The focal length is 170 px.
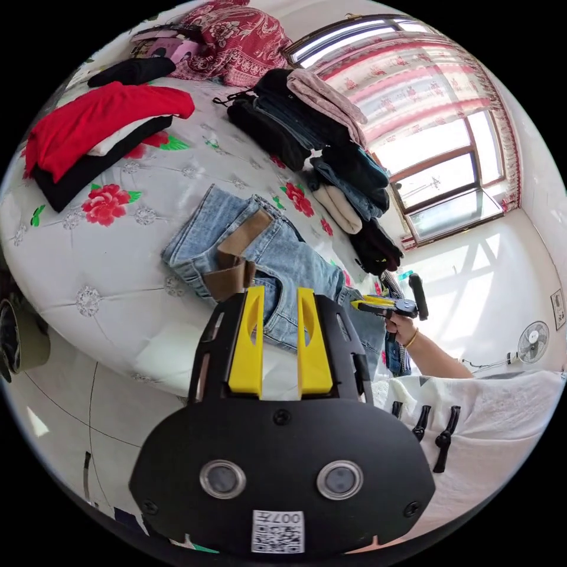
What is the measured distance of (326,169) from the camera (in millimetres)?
481

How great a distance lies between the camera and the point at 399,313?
0.330m

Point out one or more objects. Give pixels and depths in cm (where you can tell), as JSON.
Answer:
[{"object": "bed cover", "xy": [119, 254]}, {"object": "light blue jeans", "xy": [283, 260], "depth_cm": 30.6}, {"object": "brown belt", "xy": [233, 277]}]

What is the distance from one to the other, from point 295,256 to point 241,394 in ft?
0.958

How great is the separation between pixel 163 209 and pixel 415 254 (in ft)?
9.087

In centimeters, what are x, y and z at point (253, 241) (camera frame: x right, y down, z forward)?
(-5.1, -7.7, 26.5)

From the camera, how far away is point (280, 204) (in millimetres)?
416

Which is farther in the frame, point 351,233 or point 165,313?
point 351,233

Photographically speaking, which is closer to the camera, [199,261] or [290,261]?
[199,261]

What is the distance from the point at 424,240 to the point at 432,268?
432 mm

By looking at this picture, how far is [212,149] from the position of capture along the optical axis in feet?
0.941

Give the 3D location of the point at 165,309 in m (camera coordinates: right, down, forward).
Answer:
(-0.141, 0.025, 0.167)

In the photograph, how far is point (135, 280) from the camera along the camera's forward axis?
14.7cm

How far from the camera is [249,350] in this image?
0.074 metres

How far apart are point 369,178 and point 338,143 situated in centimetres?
16.8

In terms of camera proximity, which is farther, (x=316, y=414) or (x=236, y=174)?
(x=236, y=174)

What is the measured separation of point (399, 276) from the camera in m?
1.941

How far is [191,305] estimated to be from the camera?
19.3cm
